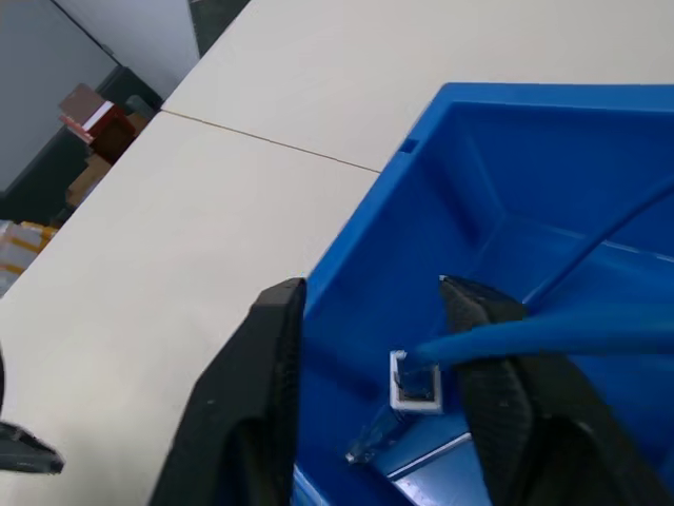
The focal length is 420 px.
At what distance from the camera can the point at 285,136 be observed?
38.2 centimetres

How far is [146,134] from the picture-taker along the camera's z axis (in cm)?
58.7

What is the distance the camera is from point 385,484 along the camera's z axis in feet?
0.580

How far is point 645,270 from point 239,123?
15.36 inches

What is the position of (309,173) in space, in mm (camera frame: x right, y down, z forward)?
(-18, -63, 333)

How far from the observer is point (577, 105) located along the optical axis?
0.429 feet

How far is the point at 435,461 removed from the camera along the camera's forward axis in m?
0.171

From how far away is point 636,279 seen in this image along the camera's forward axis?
0.163 meters

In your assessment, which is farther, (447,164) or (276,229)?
(276,229)

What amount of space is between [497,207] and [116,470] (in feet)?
0.993

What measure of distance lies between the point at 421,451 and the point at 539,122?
0.138 m

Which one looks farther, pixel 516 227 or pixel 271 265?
pixel 271 265

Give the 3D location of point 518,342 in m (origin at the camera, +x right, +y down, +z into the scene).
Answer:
(0.027, 0.013, 0.060)

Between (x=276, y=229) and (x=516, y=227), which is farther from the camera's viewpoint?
(x=276, y=229)

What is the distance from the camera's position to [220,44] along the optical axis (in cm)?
61.3

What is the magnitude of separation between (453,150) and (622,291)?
8.8cm

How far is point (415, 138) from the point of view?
0.552 ft

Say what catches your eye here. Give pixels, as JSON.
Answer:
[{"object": "blue cable", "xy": [528, 335]}, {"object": "white coupler", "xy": [414, 381]}]
